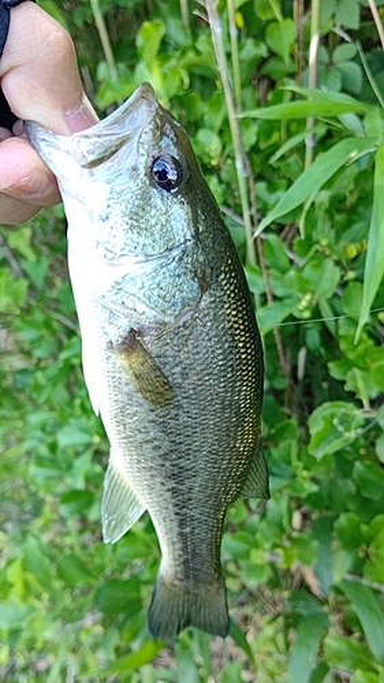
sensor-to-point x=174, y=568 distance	61.9 cm.
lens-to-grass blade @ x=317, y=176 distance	52.1 cm.
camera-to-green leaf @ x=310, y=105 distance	51.1 cm.
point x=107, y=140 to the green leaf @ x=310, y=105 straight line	12.5 cm.
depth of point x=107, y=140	51.2 cm.
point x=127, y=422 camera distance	56.5 cm.
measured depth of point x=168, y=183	52.8 cm.
